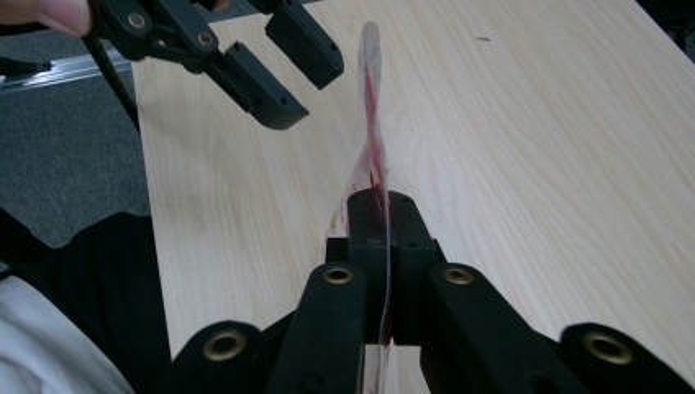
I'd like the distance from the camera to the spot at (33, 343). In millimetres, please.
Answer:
293 mm.
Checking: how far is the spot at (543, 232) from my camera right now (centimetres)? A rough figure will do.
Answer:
31 cm.
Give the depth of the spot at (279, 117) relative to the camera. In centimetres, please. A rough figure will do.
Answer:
15 cm.
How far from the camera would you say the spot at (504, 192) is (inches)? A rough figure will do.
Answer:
13 in.
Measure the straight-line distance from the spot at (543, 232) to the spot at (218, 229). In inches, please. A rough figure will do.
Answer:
11 in.
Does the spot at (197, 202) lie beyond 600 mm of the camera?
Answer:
No.
